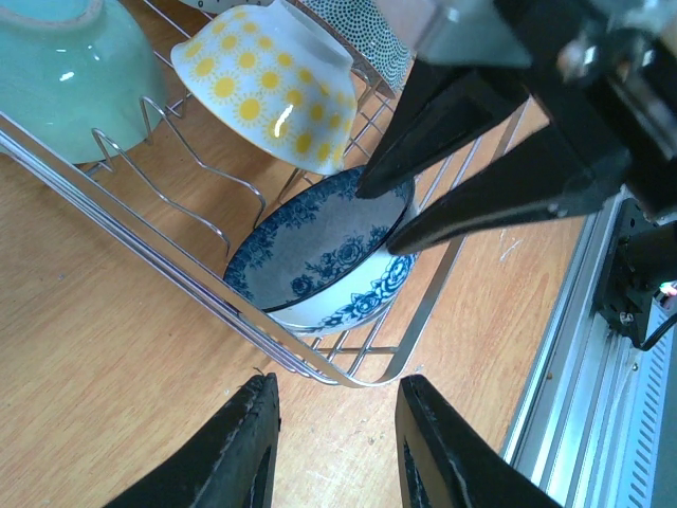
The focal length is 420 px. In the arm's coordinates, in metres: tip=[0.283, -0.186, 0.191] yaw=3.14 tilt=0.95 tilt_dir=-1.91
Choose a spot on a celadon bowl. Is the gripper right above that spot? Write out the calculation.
Celadon bowl: at (78, 66)
Where the gripper would land: (208, 419)
Offset right in the picture ≈ -0.098 m
Offset up in the picture ≈ 0.158 m
Picture right, in the arm's axes = (cos(yaw), sin(yaw)) = (cos(3.14), sin(3.14)) = (-1.000, 0.002)
Picture up, in the arm's axes = (-sin(yaw), cos(yaw)) = (-0.002, -1.000)
Move = offset right × picture right + offset up × picture up = -0.098 × (-1.000, 0.002) + 0.158 × (-0.002, -1.000) = (0.098, -0.158) m
Target = tip + move = (0.283, -0.186) + (0.098, -0.158) = (0.381, -0.344) m
Length of the move = √(0.098² + (-0.158)²) = 0.186 m
Lined up (within 0.02 m)? 0.186 ≥ 0.02, so no
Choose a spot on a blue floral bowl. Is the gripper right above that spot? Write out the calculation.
Blue floral bowl: at (315, 267)
Where the gripper would land: (208, 419)
Offset right in the picture ≈ 0.046 m
Offset up in the picture ≈ 0.089 m
Picture right, in the arm's axes = (cos(yaw), sin(yaw)) = (cos(3.14), sin(3.14)) = (-1.000, 0.002)
Picture up, in the arm's axes = (-sin(yaw), cos(yaw)) = (-0.002, -1.000)
Move = offset right × picture right + offset up × picture up = 0.046 × (-1.000, 0.002) + 0.089 × (-0.002, -1.000) = (-0.046, -0.089) m
Target = tip + move = (0.283, -0.186) + (-0.046, -0.089) = (0.237, -0.275) m
Length of the move = √((-0.046)² + (-0.089)²) = 0.100 m
Lined up (within 0.02 m)? 0.100 ≥ 0.02, so no
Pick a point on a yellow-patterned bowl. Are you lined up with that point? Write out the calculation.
Yellow-patterned bowl: at (261, 66)
Where the gripper would land: (208, 419)
Offset right in the picture ≈ -0.015 m (measured in the arm's xy plane; from this camera angle, the point appears right of the landing spot)
Offset up in the picture ≈ 0.158 m
Picture right, in the arm's axes = (cos(yaw), sin(yaw)) = (cos(3.14), sin(3.14)) = (-1.000, 0.002)
Picture up, in the arm's axes = (-sin(yaw), cos(yaw)) = (-0.002, -1.000)
Move = offset right × picture right + offset up × picture up = -0.015 × (-1.000, 0.002) + 0.158 × (-0.002, -1.000) = (0.015, -0.158) m
Target = tip + move = (0.283, -0.186) + (0.015, -0.158) = (0.298, -0.344) m
Length of the move = √(0.015² + (-0.158)²) = 0.159 m
Lined up (within 0.02 m)? 0.159 ≥ 0.02, so no
